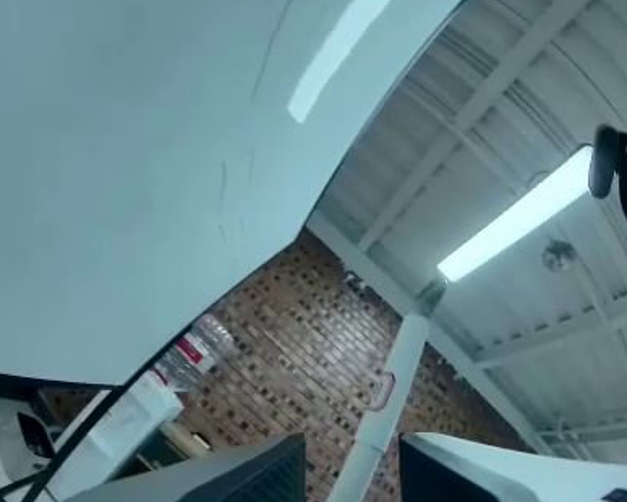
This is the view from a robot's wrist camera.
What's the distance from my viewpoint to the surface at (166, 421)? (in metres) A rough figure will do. About 0.9 m from the camera.
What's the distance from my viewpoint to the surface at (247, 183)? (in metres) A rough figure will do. About 0.4 m from the camera.
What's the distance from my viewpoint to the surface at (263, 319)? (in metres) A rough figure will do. About 1.6 m from the camera.
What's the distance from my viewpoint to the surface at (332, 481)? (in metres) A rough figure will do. About 1.1 m from the camera.
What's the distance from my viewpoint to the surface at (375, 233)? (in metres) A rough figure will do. About 2.1 m from the camera.
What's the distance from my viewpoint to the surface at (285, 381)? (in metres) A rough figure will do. About 1.4 m from the camera.
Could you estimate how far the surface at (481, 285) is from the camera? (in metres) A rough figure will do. The depth is 1.7 m.
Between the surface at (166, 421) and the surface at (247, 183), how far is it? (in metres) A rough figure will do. I get 1.2 m.
